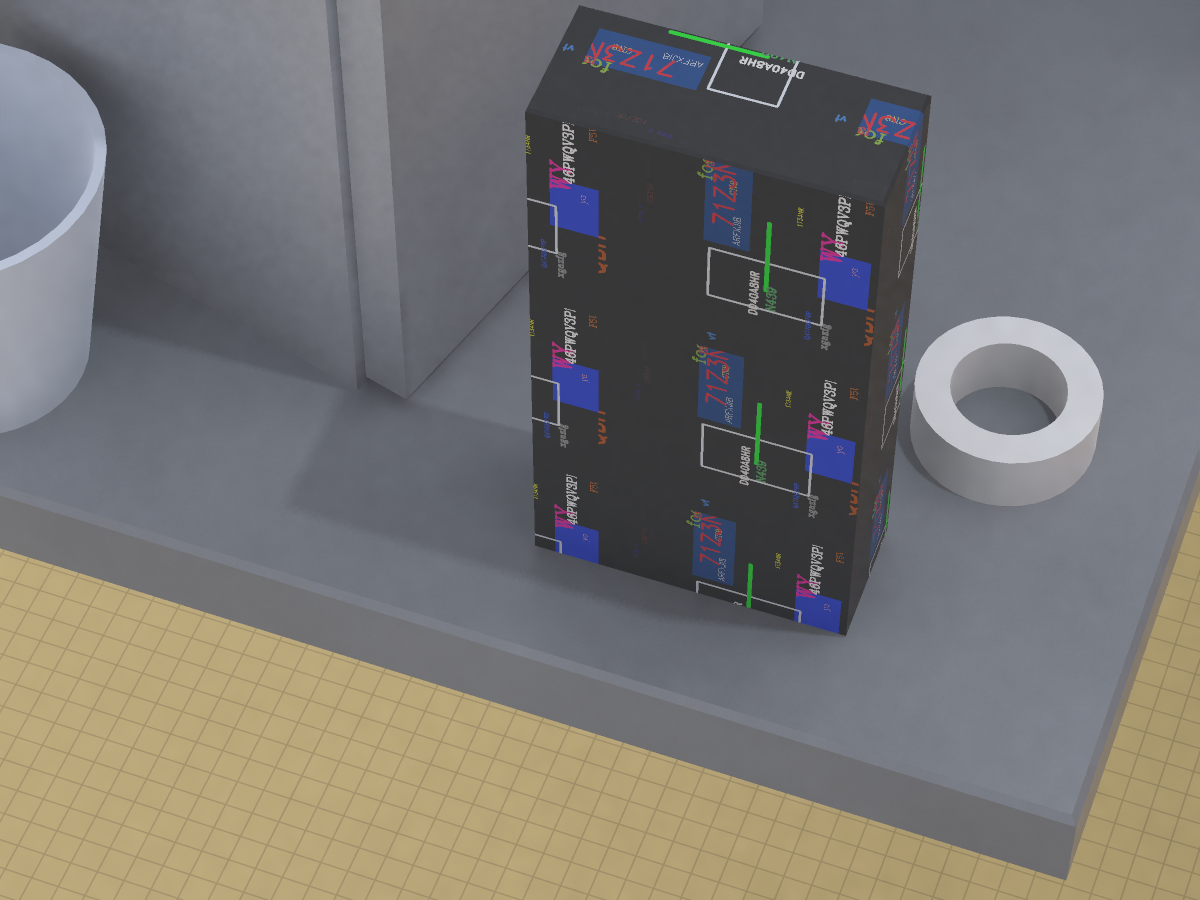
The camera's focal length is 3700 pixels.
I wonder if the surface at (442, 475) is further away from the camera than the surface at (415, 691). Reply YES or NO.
NO.
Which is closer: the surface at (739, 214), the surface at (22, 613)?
The surface at (739, 214).
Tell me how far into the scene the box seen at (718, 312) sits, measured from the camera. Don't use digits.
Eighty-nine centimetres.
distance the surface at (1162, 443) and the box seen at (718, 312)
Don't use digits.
Eighteen centimetres.
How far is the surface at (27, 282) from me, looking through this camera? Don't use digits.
Ninety-six centimetres.
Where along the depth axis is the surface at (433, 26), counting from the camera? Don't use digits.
Ninety-three centimetres.
